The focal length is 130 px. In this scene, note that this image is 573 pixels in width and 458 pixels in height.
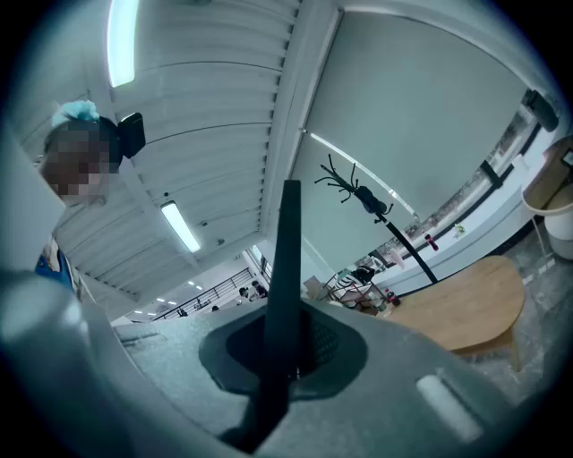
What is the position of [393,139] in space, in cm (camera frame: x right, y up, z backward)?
(72.2, 60.2, -68.6)

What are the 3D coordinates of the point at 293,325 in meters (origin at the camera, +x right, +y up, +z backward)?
(0.003, -0.055, -0.067)

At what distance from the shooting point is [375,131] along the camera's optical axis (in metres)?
0.749

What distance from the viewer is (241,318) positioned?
66mm

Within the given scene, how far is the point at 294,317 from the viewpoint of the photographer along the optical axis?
7.0cm

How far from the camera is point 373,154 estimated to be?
2.754 ft

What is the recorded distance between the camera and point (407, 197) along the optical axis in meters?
0.782

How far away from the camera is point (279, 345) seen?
6.2cm

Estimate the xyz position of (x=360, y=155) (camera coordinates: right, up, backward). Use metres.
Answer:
(0.575, 0.576, -0.920)

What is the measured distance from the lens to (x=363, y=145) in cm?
86.7

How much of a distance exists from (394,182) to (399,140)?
295mm

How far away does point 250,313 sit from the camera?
7.2 centimetres

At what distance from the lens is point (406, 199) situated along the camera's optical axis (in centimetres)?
79.1
